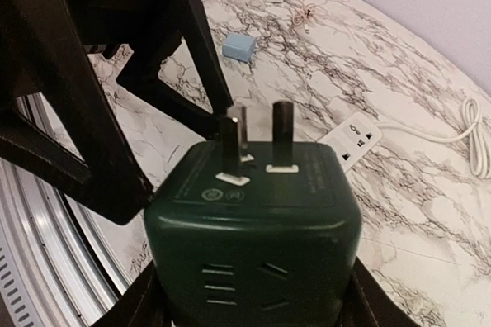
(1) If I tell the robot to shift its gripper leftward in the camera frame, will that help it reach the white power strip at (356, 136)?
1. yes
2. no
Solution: 2
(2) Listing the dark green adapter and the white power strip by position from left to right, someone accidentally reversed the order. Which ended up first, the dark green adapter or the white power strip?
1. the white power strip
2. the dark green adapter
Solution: 1
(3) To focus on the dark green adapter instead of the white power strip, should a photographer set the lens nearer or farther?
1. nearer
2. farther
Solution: 1
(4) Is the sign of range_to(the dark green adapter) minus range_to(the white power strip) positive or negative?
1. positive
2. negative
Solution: 2
